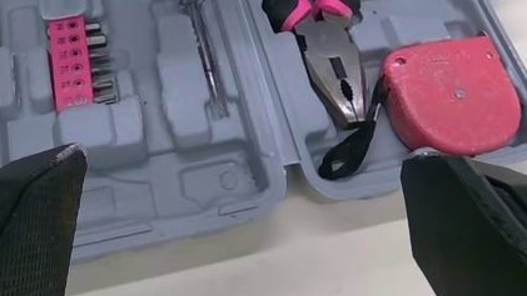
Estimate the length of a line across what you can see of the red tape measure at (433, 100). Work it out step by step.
Real span ≈ 5.9 cm
Edge pixels: (386, 107), (515, 90)
Span in the image = sqrt((515 - 386)^2 + (107 - 90)^2) = 130 px
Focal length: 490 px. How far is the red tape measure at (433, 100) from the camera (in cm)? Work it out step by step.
Distance = focal length * real span / span in the image = 490 * 5.9 / 130 = 22.2 cm
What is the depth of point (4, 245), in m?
0.064
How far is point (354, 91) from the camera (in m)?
0.216
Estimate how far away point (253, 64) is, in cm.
21.6
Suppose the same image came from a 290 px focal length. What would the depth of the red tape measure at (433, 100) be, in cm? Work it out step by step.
Distance = focal length * real span / span in the image = 290 * 5.9 / 130 = 13.2 cm
